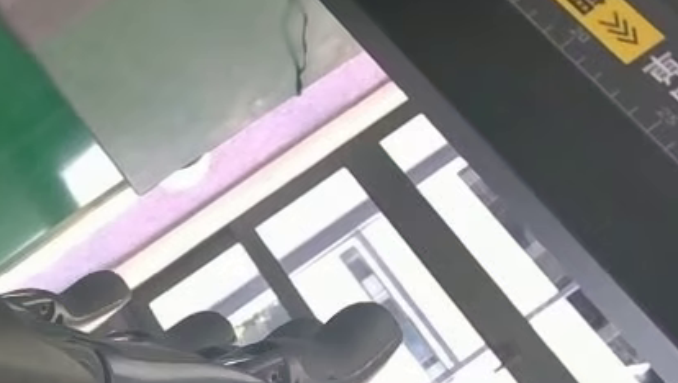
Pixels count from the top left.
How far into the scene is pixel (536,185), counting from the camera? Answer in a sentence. Pixel (536,185) is at a depth of 30.7 cm.
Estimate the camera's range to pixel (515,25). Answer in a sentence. By my estimate, pixel (515,25) is 32.7 cm from the camera.
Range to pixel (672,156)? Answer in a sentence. From the lens, pixel (672,156) is about 30.8 cm away.
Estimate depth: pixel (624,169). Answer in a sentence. The z-distance from the camera to pixel (624,169) is 30.8 cm.
